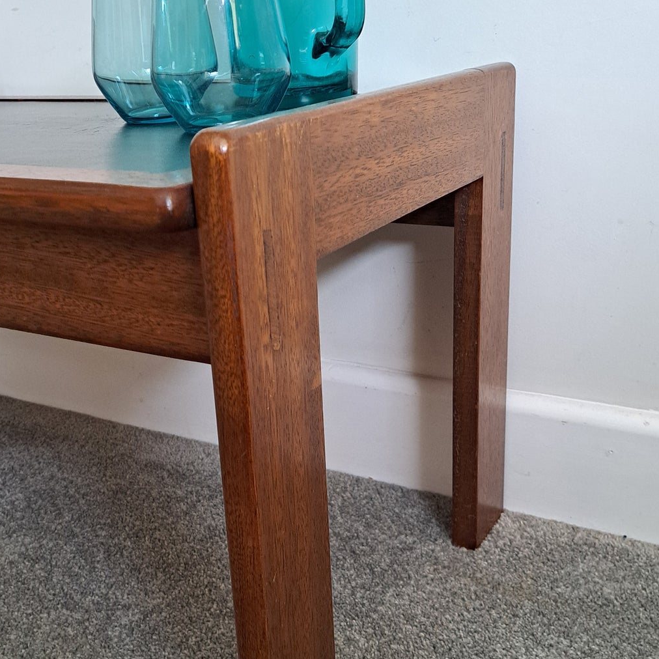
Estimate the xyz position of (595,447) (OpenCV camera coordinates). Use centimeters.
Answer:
(29, 13, 97)

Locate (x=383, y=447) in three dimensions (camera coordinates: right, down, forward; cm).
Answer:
(7, 14, 109)

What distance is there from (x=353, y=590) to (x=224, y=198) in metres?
0.52

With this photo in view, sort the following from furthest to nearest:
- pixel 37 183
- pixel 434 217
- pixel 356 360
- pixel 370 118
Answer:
pixel 356 360 → pixel 434 217 → pixel 370 118 → pixel 37 183

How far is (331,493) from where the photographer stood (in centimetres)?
107

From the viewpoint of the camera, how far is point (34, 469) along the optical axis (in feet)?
3.78

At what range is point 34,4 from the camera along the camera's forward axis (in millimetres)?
1181

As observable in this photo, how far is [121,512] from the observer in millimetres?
1033

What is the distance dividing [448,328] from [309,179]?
20.1 inches

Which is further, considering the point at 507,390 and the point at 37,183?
the point at 507,390

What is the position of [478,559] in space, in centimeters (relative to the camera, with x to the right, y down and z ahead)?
(15, 24, 92)

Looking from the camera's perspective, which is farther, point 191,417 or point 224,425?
point 191,417

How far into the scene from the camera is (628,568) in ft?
2.96

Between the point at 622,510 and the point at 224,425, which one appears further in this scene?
the point at 622,510

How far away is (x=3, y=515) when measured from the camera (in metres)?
1.04

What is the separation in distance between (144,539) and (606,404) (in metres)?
0.53

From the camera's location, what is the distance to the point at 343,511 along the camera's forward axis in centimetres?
102

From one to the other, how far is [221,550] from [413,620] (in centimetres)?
23

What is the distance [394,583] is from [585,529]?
239 millimetres

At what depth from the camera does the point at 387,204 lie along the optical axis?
0.65 meters

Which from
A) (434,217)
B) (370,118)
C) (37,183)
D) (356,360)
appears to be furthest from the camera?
(356,360)

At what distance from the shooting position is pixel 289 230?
0.53m

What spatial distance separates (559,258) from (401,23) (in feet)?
0.98
